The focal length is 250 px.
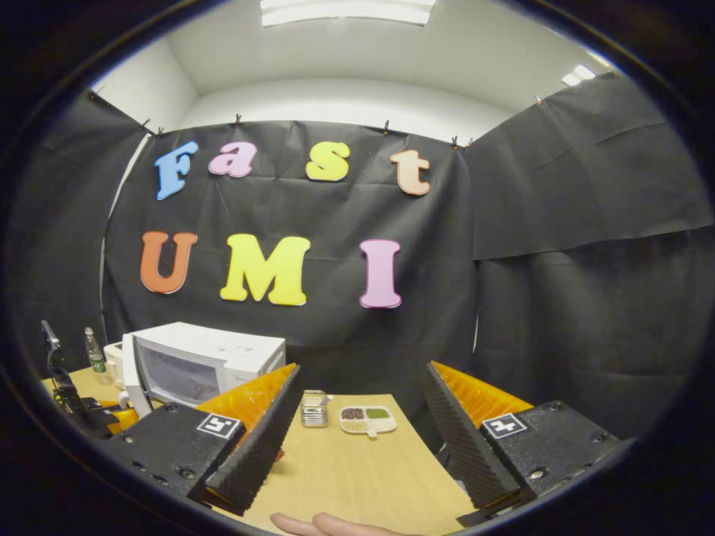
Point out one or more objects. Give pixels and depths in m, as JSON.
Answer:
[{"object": "microwave", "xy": [214, 361], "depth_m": 0.427}]

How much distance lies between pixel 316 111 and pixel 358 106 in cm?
30.4

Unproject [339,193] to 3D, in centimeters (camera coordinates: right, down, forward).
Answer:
(-7.6, -35.5, 96.0)

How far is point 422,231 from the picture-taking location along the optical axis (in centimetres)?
96.1

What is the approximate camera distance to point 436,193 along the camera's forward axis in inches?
39.41

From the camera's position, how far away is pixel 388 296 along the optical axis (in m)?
0.920

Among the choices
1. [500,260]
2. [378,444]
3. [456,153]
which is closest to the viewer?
[378,444]

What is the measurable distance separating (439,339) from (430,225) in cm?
54.4

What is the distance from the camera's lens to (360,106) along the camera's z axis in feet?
4.034

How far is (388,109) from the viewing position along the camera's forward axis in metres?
1.290

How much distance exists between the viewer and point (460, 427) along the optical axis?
0.244 feet

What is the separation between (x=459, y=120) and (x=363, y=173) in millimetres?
1302

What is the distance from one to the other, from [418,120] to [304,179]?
1.061 meters

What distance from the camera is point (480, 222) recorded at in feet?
3.159

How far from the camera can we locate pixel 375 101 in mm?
1285

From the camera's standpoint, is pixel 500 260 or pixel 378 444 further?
pixel 500 260

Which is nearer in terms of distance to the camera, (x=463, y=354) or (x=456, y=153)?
(x=463, y=354)

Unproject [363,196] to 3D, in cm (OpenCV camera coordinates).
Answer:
(2.4, -34.2, 97.1)
